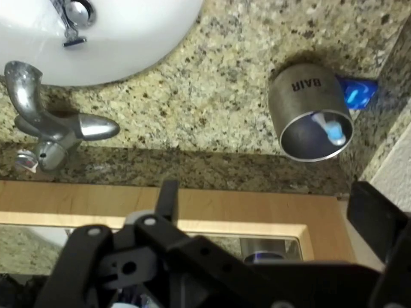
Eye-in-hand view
[INFO] the toothbrush holder at x=303, y=102 breadth: 0.080 m
[INFO] longest side of the toothbrush holder at x=303, y=102: 0.118 m
